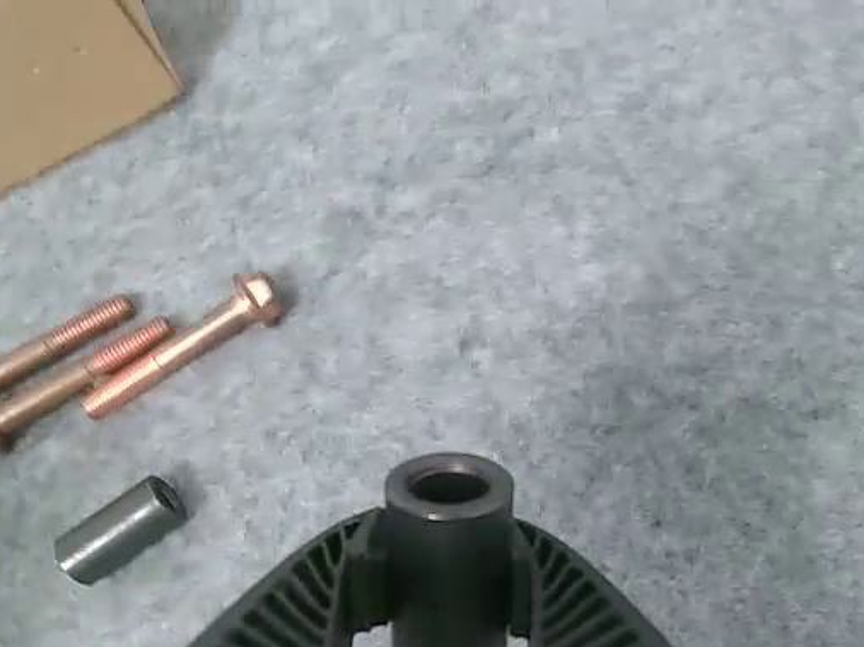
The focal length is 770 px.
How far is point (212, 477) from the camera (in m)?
0.247
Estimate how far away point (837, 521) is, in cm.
21.9
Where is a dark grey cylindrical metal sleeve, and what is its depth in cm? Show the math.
Position in the image: (448, 596)
Opposite edges: (386, 580), (513, 580)
Apparent span = 513 − 386 = 127 px
Real span ≈ 1.9 cm
Depth = focal length × real span ÷ apparent span = 770 × 1.9 ÷ 127 = 11.5 cm
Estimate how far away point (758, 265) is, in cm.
24.8
